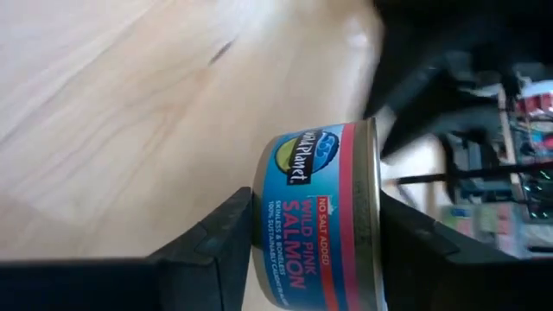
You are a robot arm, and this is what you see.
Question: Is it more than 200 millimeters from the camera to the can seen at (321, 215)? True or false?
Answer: false

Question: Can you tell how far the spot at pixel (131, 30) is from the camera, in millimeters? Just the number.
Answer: 131

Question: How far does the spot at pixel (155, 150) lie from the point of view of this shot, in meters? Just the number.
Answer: 0.131

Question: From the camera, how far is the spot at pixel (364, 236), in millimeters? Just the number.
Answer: 79

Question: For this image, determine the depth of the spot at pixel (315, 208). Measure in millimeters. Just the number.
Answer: 84

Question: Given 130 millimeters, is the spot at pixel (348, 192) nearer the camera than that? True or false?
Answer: true

